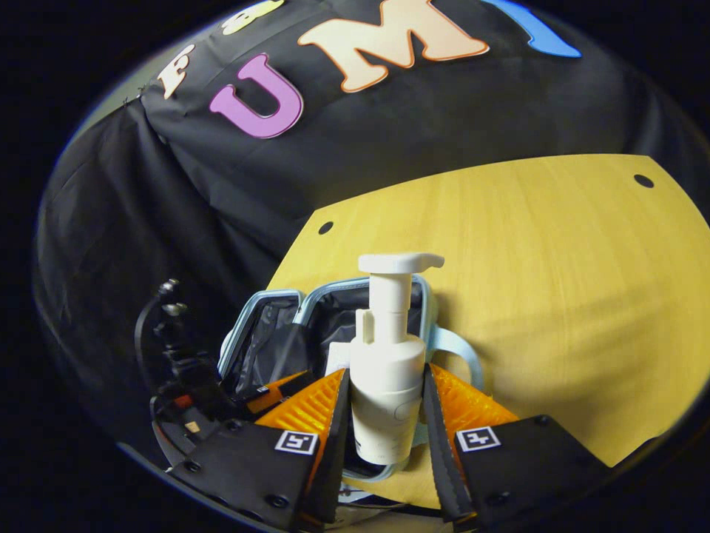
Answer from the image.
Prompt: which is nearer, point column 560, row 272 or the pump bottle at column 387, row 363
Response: pump bottle at column 387, row 363

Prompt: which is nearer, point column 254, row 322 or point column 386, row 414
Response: point column 386, row 414

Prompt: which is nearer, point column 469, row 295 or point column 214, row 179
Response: point column 469, row 295

